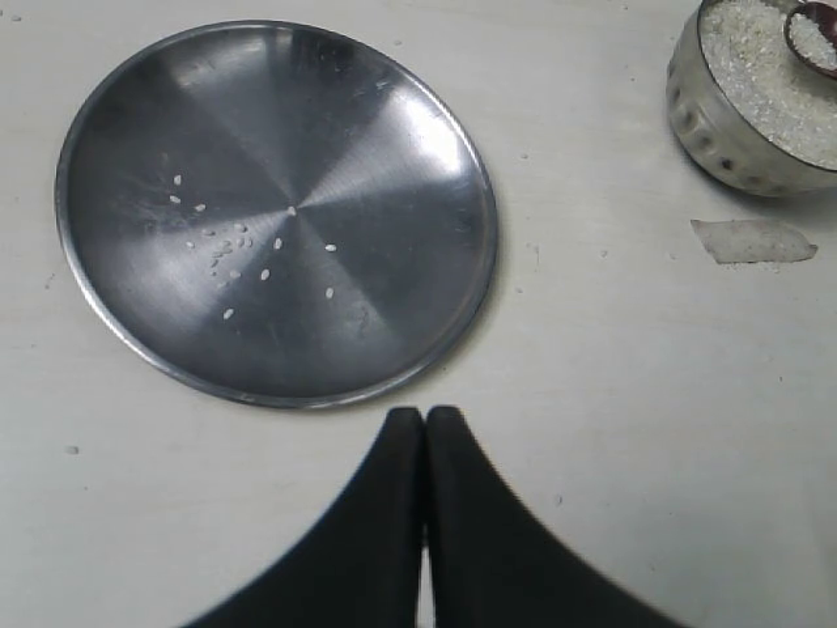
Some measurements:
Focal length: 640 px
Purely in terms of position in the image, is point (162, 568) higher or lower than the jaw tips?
lower
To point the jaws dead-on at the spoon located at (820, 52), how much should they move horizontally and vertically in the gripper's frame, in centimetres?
24.8 right and 6.5 up
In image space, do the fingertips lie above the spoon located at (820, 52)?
no
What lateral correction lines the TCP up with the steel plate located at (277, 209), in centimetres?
6.8 left
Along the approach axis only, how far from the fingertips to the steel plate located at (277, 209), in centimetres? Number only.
19.9
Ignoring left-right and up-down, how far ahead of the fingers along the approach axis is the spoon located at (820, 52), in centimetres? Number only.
32.5
